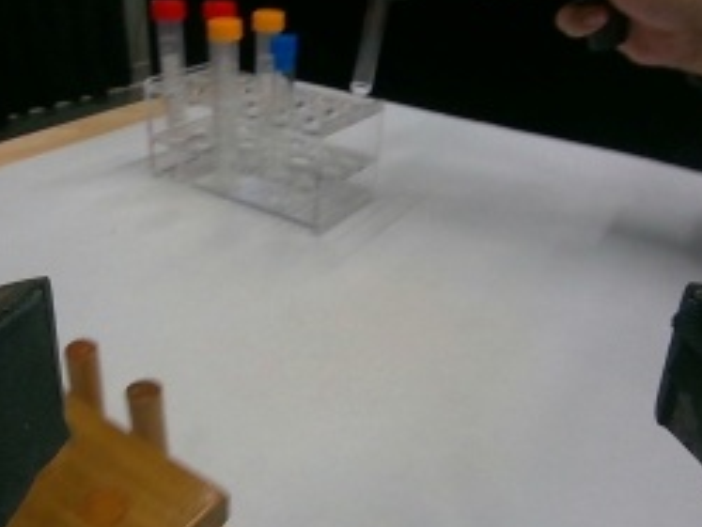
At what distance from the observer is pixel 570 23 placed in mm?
375

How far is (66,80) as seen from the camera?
2417mm

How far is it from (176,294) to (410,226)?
0.566ft

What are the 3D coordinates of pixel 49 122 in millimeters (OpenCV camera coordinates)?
(-1156, -540, 2268)

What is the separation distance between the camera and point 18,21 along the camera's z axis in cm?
216.4

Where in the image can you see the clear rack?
(269,153)

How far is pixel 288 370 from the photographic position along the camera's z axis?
0.951 ft

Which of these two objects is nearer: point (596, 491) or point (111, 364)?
point (596, 491)

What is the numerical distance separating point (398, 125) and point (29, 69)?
85.27 inches

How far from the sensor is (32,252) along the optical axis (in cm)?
36.0

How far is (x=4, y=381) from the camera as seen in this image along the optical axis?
0.070 m

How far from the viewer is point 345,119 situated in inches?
15.50

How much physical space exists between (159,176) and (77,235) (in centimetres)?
10.4

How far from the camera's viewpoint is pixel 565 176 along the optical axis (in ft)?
1.749

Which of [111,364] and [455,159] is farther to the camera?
[455,159]

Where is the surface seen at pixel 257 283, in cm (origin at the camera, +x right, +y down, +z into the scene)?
(-5.5, 1.2, 35.3)

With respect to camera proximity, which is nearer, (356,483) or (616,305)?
(356,483)

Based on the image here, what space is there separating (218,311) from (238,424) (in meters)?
0.085
